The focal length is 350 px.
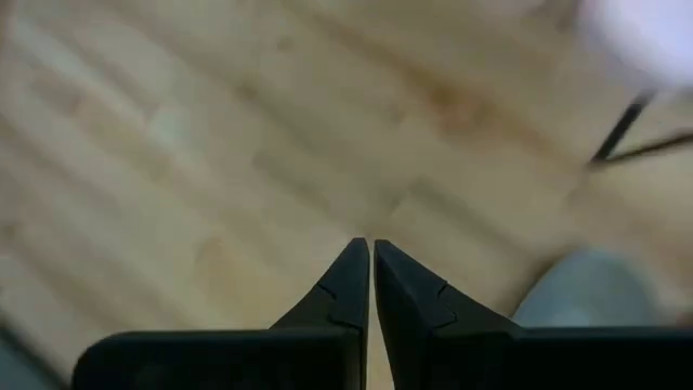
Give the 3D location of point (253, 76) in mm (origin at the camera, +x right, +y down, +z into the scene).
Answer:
(-99, -128, 385)

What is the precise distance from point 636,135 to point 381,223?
0.249 m

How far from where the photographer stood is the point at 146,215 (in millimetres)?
392

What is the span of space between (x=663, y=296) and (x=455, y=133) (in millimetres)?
231

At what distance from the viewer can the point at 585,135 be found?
0.330 m

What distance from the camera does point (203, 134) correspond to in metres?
0.389

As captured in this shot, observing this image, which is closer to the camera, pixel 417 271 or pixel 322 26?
pixel 417 271

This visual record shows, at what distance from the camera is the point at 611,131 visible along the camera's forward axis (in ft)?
1.072

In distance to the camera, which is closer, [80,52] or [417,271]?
[417,271]

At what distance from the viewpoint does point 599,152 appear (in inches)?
12.88

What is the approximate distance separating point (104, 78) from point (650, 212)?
1.930ft

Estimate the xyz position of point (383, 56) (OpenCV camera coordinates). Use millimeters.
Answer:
(40, -141, 365)

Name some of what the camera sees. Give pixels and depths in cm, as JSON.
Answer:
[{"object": "grey slide", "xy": [590, 286], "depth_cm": 31.2}]

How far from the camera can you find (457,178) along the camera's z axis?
0.345 meters

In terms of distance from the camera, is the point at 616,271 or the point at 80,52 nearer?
the point at 616,271

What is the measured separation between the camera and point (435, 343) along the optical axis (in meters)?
0.060

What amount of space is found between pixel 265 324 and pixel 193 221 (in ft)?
0.442

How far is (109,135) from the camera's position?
16.00 inches
